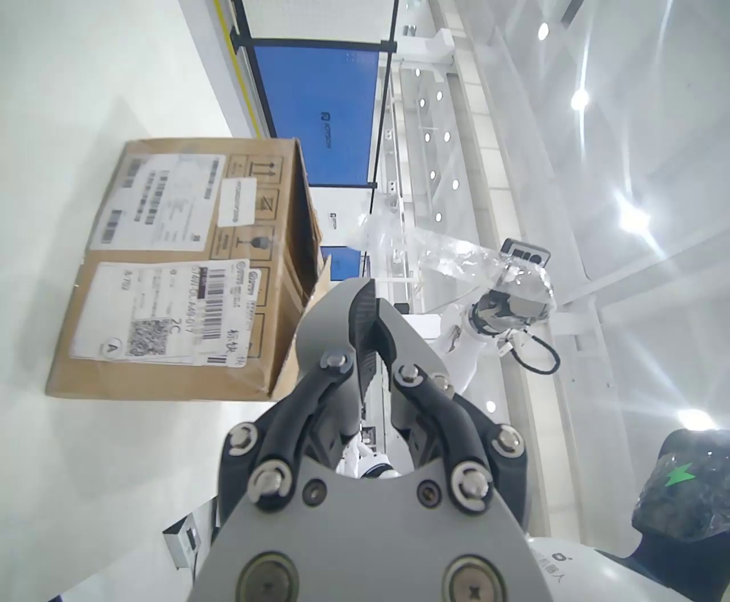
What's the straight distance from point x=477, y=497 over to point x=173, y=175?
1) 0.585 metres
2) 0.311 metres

2

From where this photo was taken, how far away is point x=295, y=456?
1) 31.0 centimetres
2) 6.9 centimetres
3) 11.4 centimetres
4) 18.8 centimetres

2

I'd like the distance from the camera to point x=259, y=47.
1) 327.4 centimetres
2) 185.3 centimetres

2

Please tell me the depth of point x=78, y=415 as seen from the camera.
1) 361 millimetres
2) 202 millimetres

2

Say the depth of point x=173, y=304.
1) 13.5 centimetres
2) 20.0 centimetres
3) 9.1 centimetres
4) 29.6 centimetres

2

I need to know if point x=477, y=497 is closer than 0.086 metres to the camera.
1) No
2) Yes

2

